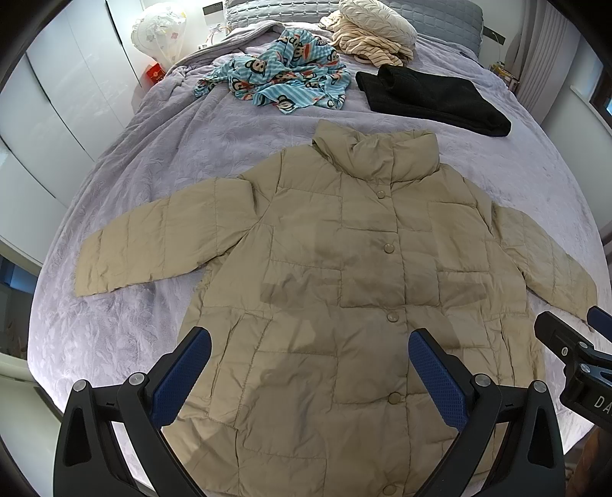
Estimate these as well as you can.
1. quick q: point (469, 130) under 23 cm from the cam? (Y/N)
N.
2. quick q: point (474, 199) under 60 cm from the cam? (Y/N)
Y.
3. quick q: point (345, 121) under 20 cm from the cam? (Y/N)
N.
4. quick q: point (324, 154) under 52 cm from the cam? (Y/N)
Y.
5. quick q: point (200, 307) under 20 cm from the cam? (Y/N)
N.
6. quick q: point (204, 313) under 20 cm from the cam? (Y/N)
N.
